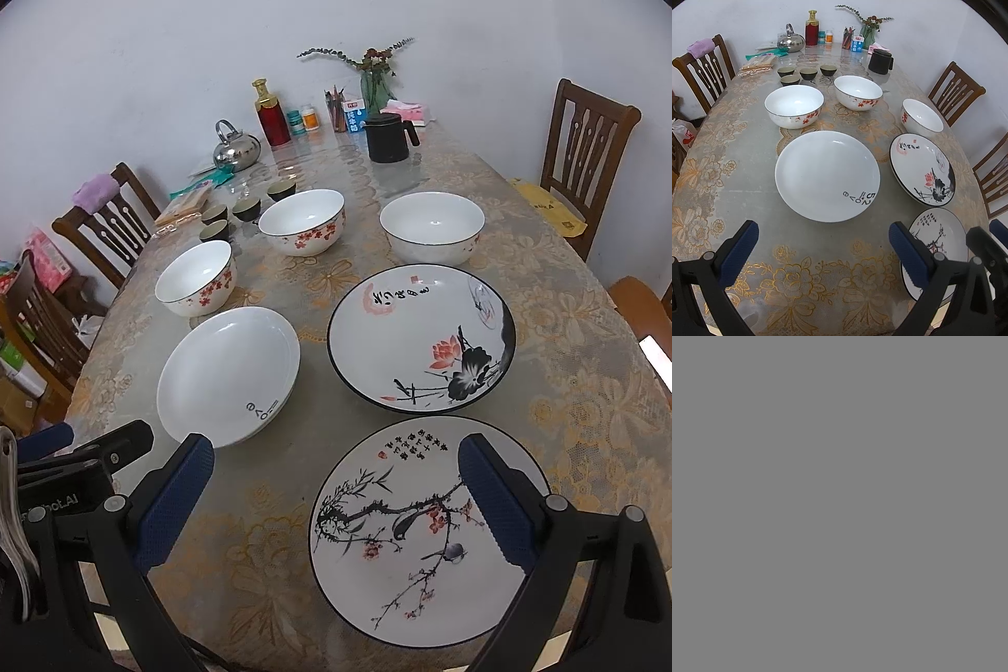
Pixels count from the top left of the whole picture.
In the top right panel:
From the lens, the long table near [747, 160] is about 27.6 cm away.
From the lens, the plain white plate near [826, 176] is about 28.6 cm away.
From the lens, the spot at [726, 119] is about 33.1 cm away.
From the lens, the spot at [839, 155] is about 31.1 cm away.
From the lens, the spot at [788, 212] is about 23.9 cm away.
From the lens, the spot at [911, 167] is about 32.2 cm away.
